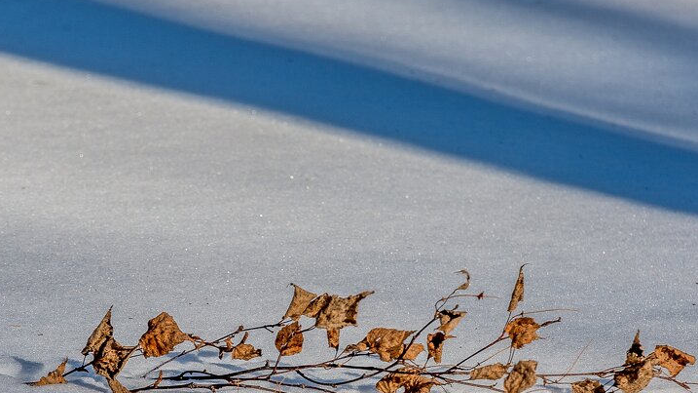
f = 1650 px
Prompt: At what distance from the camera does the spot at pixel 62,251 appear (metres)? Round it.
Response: 1.54 m

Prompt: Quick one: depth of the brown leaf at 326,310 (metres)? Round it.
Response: 1.26 m

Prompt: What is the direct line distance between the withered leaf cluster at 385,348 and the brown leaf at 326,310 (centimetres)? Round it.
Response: 7 cm

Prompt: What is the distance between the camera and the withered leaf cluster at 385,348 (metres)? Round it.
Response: 1.29 m

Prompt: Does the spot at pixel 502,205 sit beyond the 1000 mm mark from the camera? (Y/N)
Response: Y

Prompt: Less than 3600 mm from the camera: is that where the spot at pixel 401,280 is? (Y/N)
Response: Y

